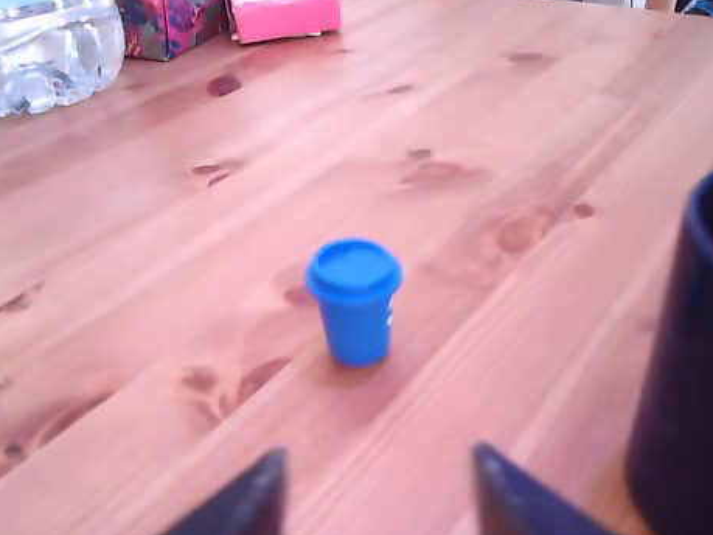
Prompt: the blue round-topped coffee capsule near x=351, y=276, width
[A] 30 millimeters
[B] 65 millimeters
[C] 140 millimeters
Response: A

